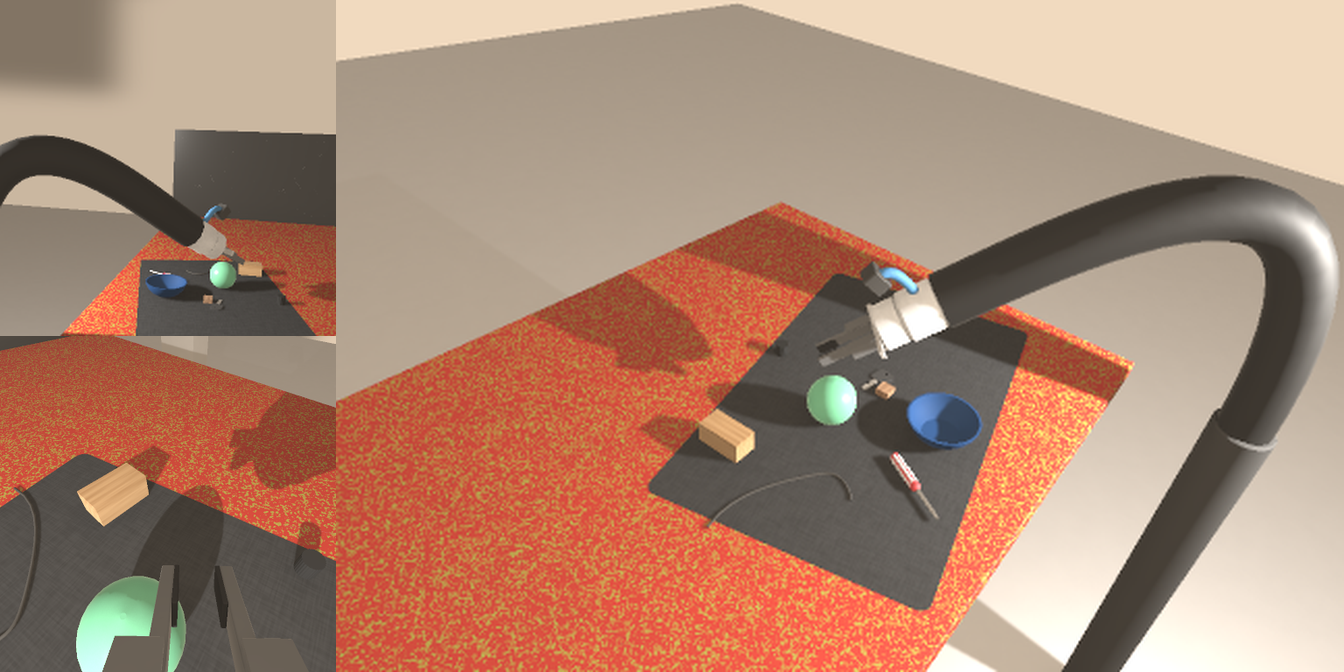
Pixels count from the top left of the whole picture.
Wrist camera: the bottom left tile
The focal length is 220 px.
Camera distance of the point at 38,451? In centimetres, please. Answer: Roughly 34.7 centimetres.
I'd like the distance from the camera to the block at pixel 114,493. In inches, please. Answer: The block at pixel 114,493 sits about 9.4 inches away.
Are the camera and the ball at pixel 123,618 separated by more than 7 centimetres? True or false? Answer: true
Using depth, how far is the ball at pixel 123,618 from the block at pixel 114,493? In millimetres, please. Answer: 140 millimetres or so.
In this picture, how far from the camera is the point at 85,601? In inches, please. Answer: It's roughly 7.8 inches from the lens.
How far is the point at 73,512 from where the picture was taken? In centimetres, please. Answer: Roughly 26.4 centimetres.
